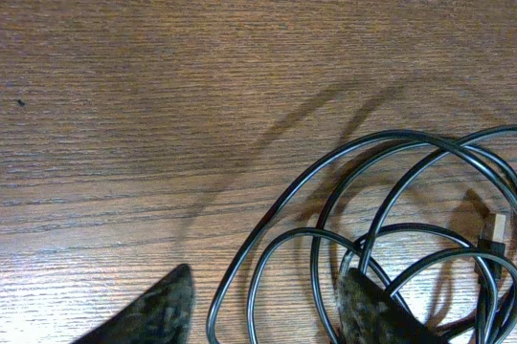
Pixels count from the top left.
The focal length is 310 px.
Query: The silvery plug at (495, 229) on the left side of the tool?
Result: no
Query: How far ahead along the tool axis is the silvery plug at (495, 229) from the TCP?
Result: roughly 0.041 meters
